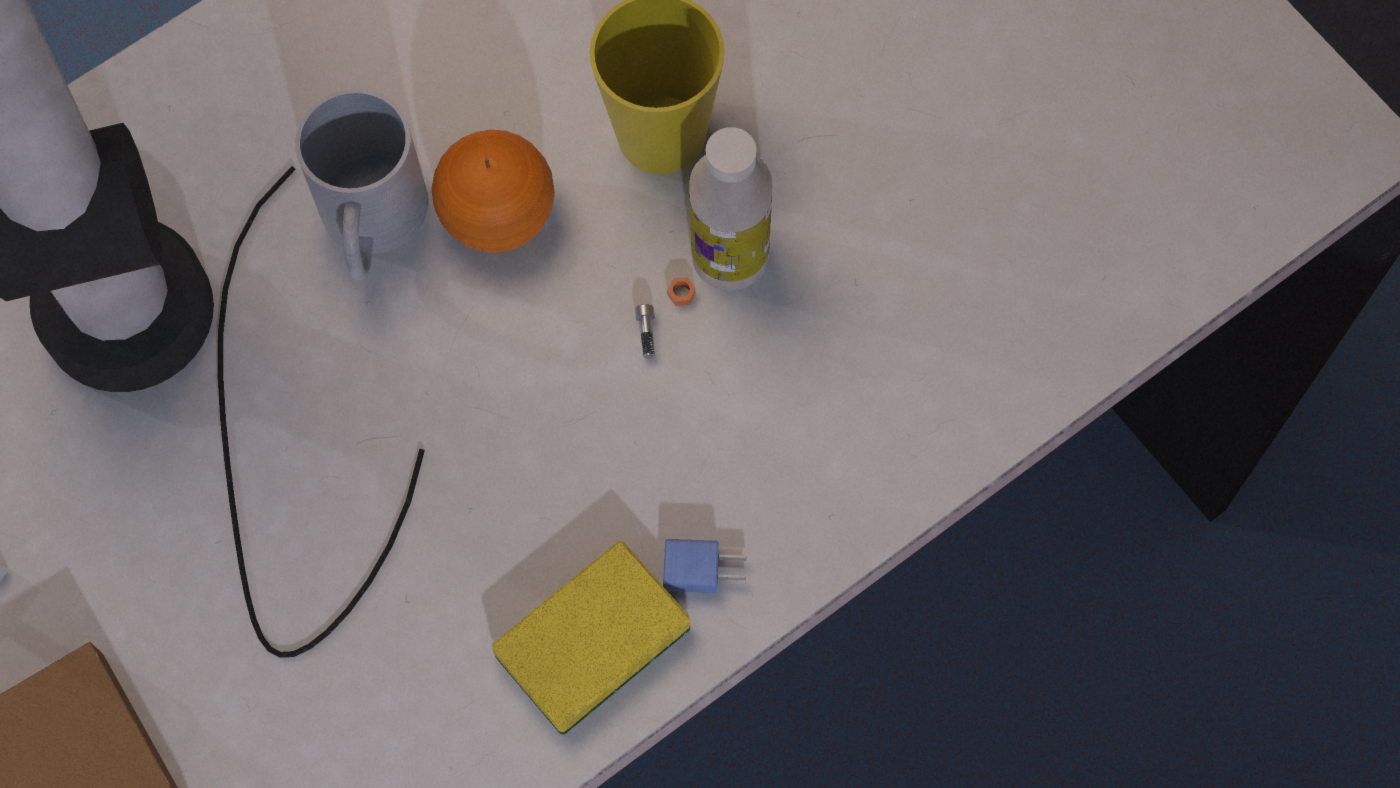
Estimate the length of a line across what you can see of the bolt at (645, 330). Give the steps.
Actual span ~ 3.4 cm
Endpoints: (645, 304), (645, 357)
Apparent span = 357 - 304 = 53 px
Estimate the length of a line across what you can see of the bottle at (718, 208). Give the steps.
Actual span ~ 4.9 cm
Endpoints: (690, 208), (770, 208)
Apparent span = 770 - 690 = 80 px
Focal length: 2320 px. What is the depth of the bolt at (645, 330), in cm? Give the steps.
Distance from the camera = focal length * actual span / apparent span = 2320 * 3.4 / 53 = 148.8 cm
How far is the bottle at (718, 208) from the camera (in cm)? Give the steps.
Distance from the camera = focal length * actual span / apparent span = 2320 * 4.9 / 80 = 142.1 cm
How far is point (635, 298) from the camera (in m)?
1.504
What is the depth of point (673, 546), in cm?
142.7
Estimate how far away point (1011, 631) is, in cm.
223.9
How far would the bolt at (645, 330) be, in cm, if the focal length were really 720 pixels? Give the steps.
Distance from the camera = focal length * actual span / apparent span = 720 * 3.4 / 53 = 46.2 cm
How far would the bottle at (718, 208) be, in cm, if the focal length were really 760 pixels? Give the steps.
Distance from the camera = focal length * actual span / apparent span = 760 * 4.9 / 80 = 46.6 cm
